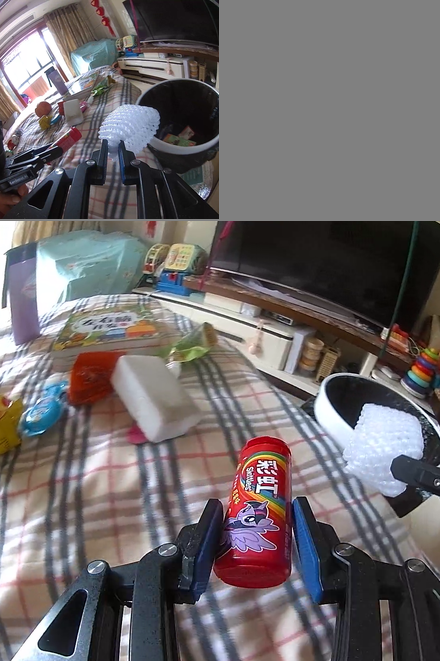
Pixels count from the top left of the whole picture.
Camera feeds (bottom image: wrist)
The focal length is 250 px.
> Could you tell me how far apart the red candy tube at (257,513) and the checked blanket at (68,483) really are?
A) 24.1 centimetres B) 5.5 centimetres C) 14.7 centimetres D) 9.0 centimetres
C) 14.7 centimetres
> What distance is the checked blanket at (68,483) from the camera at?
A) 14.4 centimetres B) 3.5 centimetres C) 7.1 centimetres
A) 14.4 centimetres
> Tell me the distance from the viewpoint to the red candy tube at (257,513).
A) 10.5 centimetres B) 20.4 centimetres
A) 10.5 centimetres
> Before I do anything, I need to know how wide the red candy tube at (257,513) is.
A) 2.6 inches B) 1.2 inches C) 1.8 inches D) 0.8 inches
B) 1.2 inches
